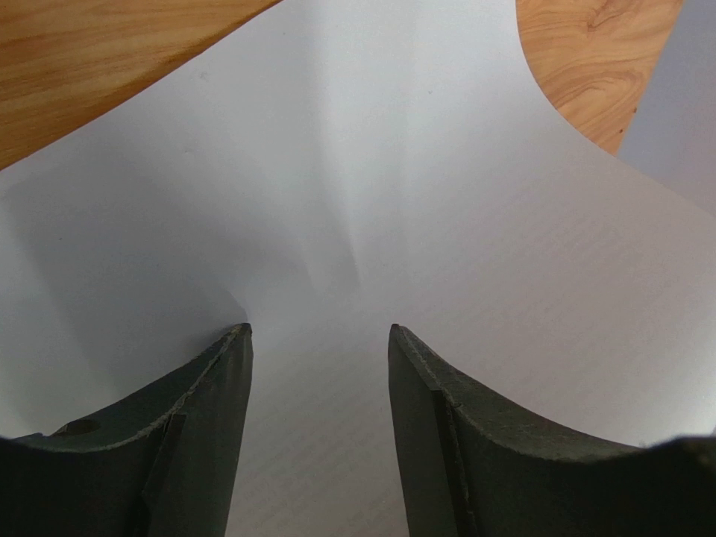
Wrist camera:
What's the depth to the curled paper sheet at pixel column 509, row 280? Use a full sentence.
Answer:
Seen from the camera, the curled paper sheet at pixel column 509, row 280 lies at a depth of 20 cm.
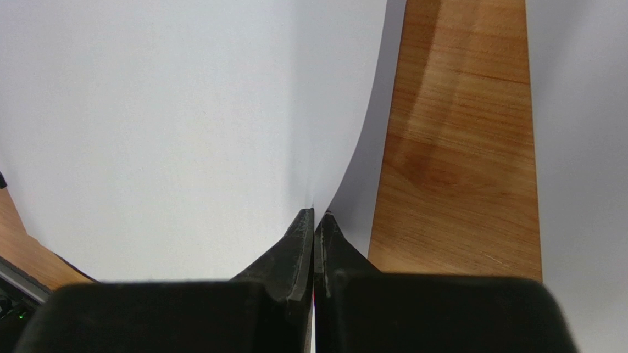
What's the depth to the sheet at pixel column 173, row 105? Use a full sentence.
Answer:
Seen from the camera, the sheet at pixel column 173, row 105 lies at a depth of 17 cm.
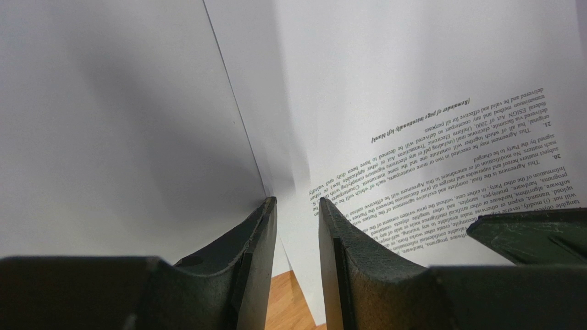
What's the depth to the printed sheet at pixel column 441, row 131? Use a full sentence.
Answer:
Seen from the camera, the printed sheet at pixel column 441, row 131 lies at a depth of 17 cm.
